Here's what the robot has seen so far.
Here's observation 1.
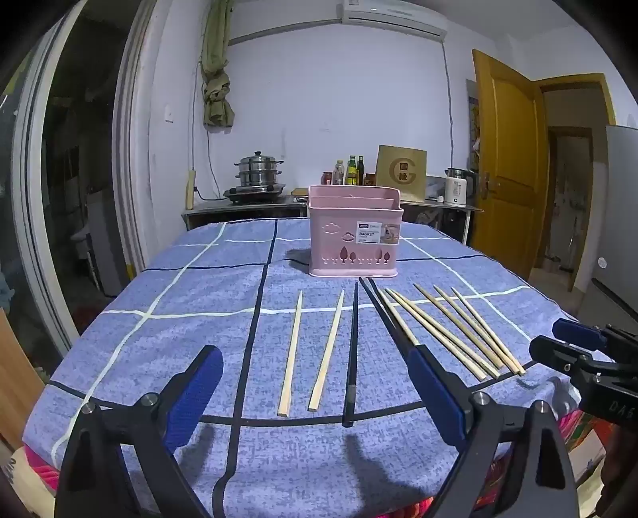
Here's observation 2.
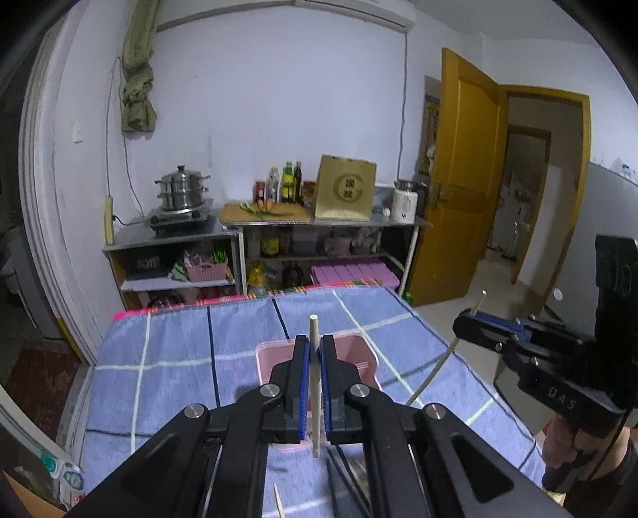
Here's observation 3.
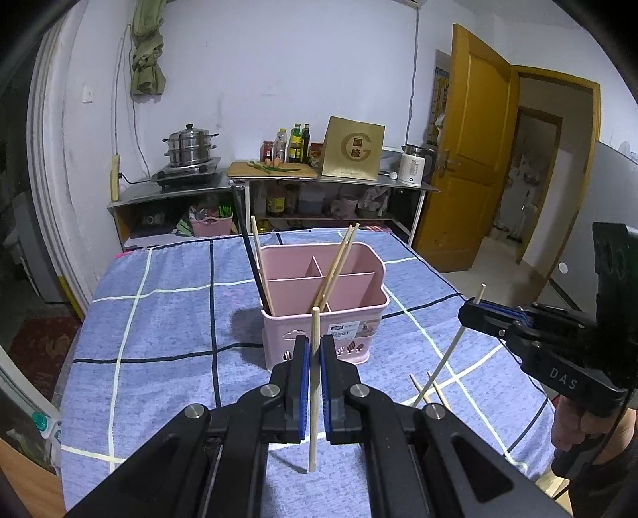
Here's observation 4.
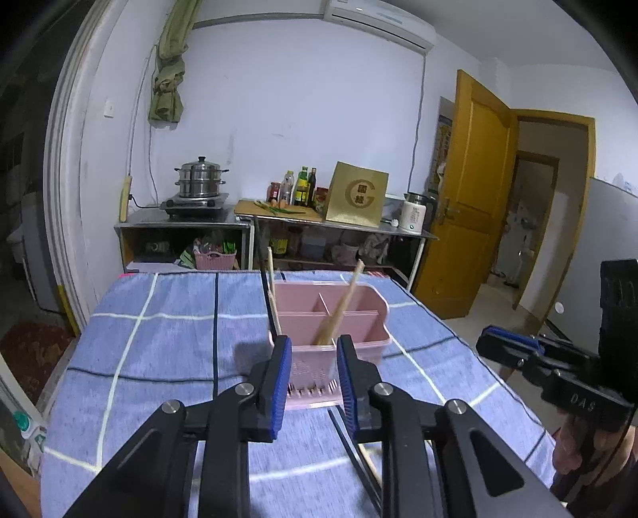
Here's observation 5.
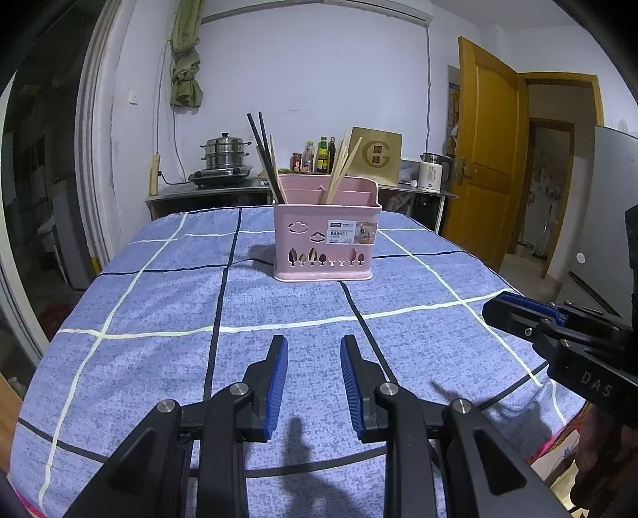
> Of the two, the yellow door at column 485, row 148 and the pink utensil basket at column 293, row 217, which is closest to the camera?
It looks like the pink utensil basket is nearer.
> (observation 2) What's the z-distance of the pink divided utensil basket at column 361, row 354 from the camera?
326 millimetres from the camera.
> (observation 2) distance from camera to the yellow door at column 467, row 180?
It's 1371 millimetres away.
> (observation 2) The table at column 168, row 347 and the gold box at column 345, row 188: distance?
1022 millimetres or so.
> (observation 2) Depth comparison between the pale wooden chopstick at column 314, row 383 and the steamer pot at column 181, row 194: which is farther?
The steamer pot is the farther one.
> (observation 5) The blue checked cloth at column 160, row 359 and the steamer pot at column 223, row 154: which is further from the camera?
It's the steamer pot.
